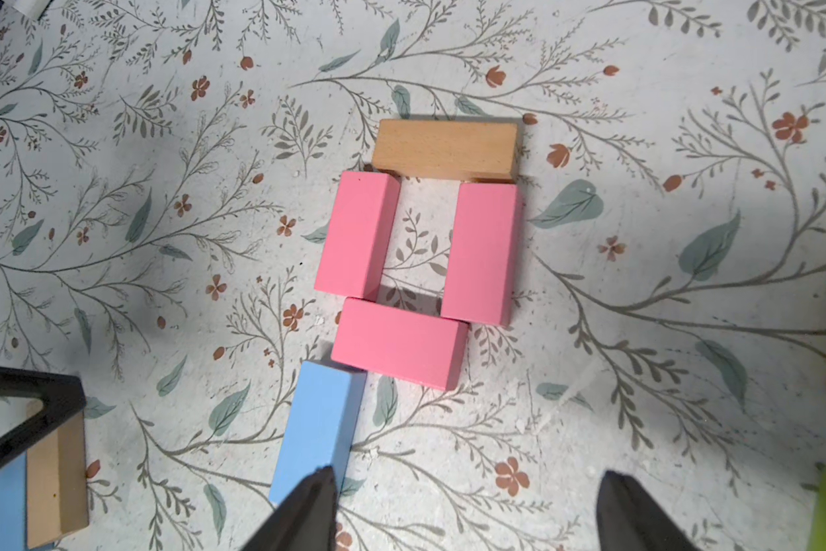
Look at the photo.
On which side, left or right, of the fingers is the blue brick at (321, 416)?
left
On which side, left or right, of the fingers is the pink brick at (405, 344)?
left
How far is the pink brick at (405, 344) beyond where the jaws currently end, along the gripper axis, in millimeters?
about 100 millimeters
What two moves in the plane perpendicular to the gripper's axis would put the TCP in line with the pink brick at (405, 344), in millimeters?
32 millimeters left and 40 millimeters down
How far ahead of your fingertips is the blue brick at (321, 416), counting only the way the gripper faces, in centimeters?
about 8.9 centimeters
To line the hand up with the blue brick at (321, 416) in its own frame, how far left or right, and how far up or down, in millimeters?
71 millimeters left and 71 millimeters down
